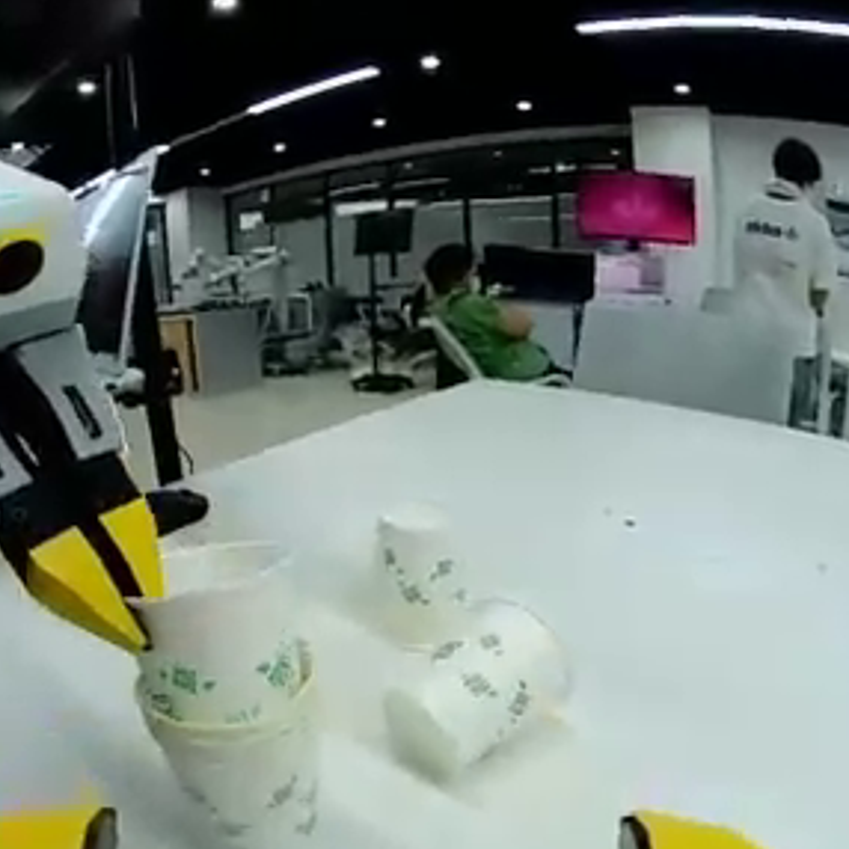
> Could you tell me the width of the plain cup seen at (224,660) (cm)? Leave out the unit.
5.1
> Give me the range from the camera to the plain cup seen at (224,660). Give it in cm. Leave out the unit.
20.5
